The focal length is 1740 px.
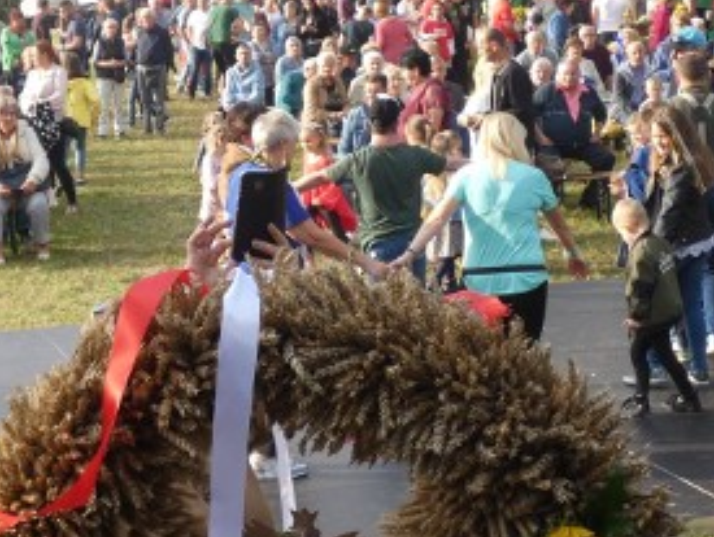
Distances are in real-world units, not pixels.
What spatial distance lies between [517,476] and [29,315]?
32.8 feet

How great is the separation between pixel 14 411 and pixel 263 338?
52 centimetres

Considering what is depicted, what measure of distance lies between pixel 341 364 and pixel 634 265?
598cm

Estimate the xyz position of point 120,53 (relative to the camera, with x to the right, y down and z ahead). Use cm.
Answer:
(-339, -310, 2482)

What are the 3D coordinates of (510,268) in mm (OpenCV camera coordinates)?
(739, 0, 8591)

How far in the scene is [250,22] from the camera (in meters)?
26.0

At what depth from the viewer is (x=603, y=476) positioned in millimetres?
3235

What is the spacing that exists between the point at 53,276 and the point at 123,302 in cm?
1111

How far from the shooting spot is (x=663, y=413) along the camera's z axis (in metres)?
9.47

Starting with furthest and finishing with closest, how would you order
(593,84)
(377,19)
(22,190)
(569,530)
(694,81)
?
(377,19) → (593,84) → (22,190) → (694,81) → (569,530)

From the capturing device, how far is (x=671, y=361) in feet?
30.4

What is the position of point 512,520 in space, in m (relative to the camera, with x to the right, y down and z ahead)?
(0.28, 0.46, 3.22)

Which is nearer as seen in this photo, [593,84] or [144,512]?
[144,512]

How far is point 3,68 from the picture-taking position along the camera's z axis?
2357 centimetres

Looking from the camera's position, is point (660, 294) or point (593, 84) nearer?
point (660, 294)

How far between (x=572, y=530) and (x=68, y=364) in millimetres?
1021

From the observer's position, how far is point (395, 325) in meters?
3.31

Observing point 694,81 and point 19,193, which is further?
point 19,193

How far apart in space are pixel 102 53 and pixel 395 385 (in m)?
21.9

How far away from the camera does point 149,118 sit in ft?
81.6

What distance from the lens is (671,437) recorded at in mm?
8971

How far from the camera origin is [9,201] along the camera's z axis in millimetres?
15122

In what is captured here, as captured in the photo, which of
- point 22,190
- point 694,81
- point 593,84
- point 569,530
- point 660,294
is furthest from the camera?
point 593,84
